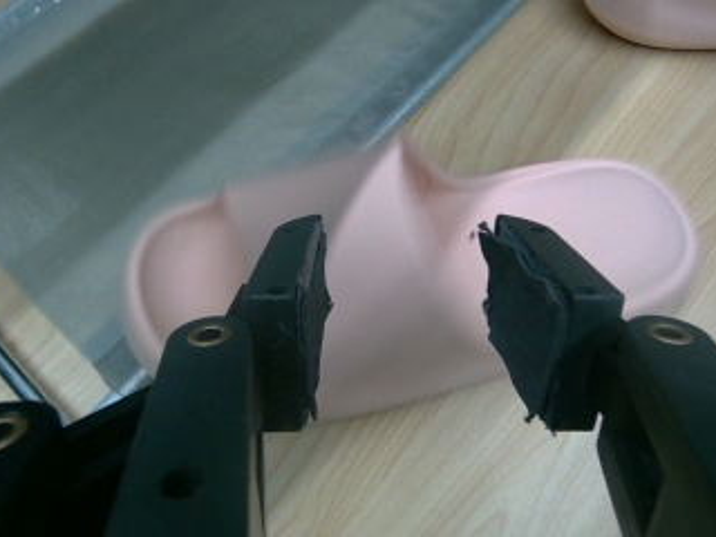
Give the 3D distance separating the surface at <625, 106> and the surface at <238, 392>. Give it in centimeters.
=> Roughly 29.3 centimeters in a straight line.
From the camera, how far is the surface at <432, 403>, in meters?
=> The surface at <432, 403> sits about 0.221 meters away.
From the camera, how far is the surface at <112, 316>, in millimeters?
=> It's about 247 millimeters away.
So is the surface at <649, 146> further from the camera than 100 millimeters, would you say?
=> yes
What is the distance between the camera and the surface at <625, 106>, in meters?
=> It's about 0.275 meters away.
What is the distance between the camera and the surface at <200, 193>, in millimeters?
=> Depth: 270 millimeters.
